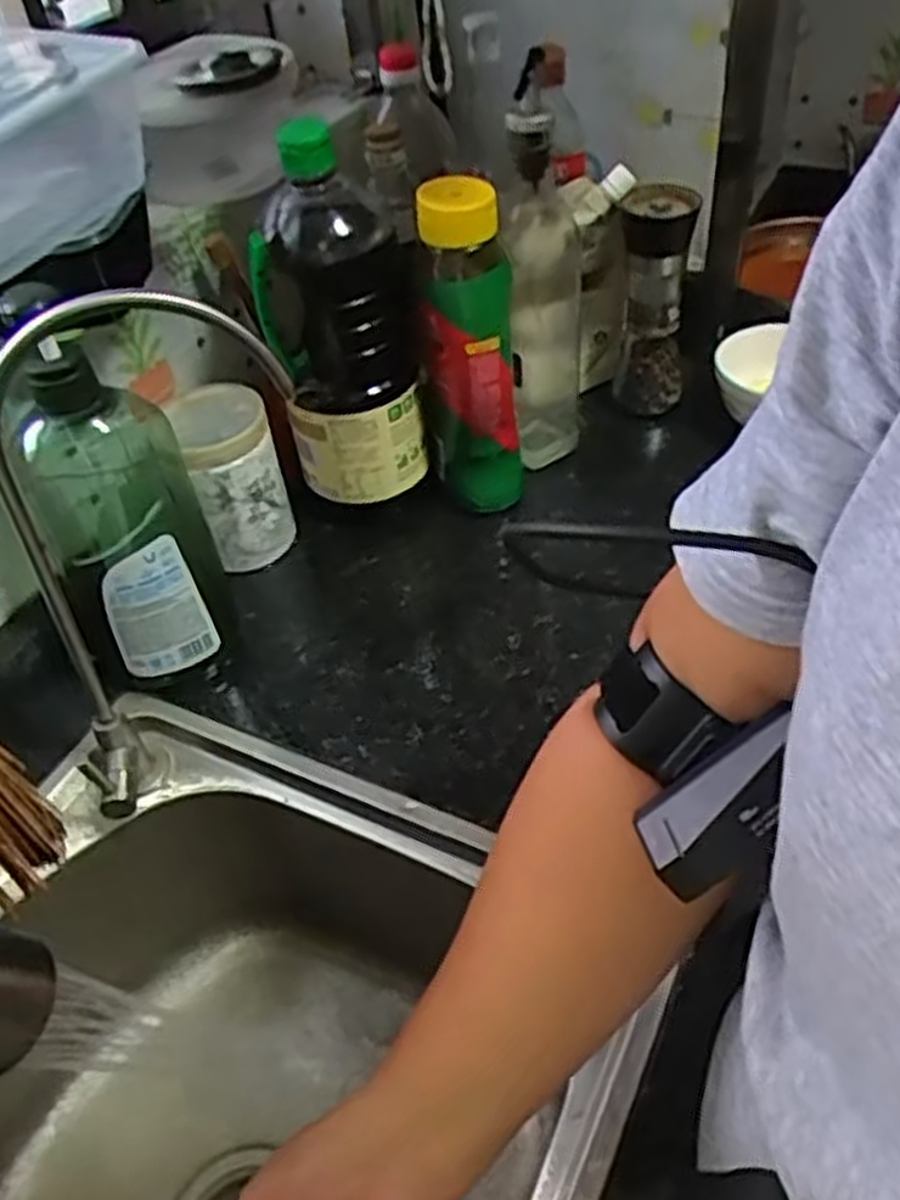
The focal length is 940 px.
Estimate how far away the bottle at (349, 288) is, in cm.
67.7
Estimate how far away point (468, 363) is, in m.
0.67
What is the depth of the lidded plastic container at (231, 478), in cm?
72.6
